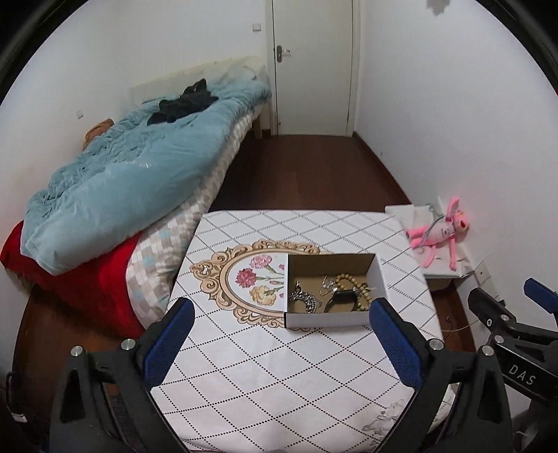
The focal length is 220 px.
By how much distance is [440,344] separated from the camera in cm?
6.1

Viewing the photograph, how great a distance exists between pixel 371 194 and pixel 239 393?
1.458 metres

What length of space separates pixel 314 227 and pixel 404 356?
1.594ft

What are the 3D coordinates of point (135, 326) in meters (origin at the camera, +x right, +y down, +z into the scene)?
(-0.397, 0.244, 0.445)

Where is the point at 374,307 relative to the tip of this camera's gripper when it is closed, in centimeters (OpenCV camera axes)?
(5.1, 0.3, -2.7)

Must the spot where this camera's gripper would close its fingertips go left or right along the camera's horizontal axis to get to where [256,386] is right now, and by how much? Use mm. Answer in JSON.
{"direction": "left", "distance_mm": 40}

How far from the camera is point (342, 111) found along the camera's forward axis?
200.8 centimetres

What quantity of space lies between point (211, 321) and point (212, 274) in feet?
0.375

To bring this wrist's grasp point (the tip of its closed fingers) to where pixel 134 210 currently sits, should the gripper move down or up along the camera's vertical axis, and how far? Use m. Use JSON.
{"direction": "up", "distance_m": 0.100}

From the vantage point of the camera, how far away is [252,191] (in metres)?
1.459

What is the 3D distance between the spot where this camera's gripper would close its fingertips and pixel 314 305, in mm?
288

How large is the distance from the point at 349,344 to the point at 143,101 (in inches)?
110.32

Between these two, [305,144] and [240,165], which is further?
[305,144]

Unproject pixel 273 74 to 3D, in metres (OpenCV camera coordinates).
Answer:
(-0.072, -1.657, 1.730)

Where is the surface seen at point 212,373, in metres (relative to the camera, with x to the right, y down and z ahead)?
(-0.118, 0.237, 0.303)

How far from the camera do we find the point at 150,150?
0.556m

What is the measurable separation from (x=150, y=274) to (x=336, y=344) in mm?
432

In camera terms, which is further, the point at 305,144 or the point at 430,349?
the point at 305,144

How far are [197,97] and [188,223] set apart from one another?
125.7 cm

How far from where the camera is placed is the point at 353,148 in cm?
200.5

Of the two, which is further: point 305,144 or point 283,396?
point 305,144

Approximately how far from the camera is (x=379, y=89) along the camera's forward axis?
1.349 m

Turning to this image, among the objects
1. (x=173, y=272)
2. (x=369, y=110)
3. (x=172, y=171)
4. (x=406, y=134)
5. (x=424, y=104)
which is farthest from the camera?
(x=369, y=110)

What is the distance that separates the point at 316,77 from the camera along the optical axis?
1.739 m

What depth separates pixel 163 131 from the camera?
1.029 m

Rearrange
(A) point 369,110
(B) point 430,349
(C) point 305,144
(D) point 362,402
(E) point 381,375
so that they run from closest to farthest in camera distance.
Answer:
1. (B) point 430,349
2. (D) point 362,402
3. (E) point 381,375
4. (A) point 369,110
5. (C) point 305,144

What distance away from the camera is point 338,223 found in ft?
1.819
